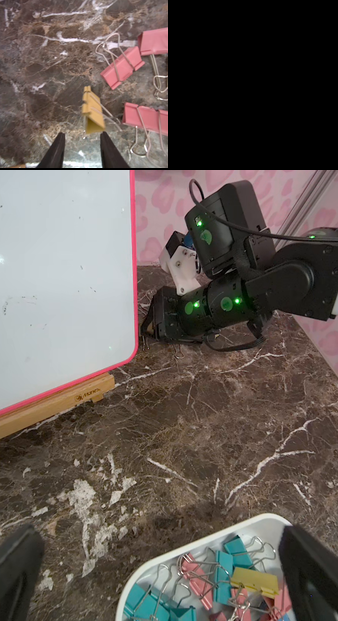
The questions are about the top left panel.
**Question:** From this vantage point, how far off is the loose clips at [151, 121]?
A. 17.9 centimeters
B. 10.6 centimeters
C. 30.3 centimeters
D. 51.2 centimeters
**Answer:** B. 10.6 centimeters

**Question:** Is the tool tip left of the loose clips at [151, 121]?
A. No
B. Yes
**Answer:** B. Yes

